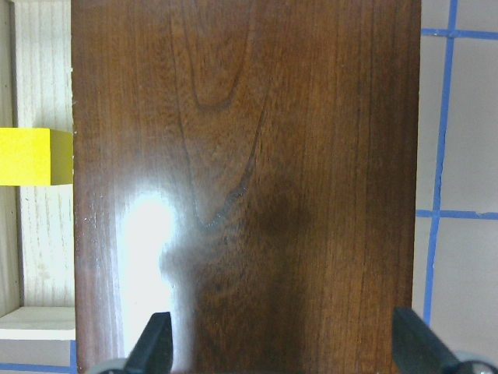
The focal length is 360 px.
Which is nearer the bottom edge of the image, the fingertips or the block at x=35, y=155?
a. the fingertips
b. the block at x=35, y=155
a
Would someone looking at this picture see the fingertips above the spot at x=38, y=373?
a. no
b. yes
b
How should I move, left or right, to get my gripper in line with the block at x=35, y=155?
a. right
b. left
b
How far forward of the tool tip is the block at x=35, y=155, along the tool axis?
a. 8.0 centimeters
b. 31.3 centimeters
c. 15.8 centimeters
c
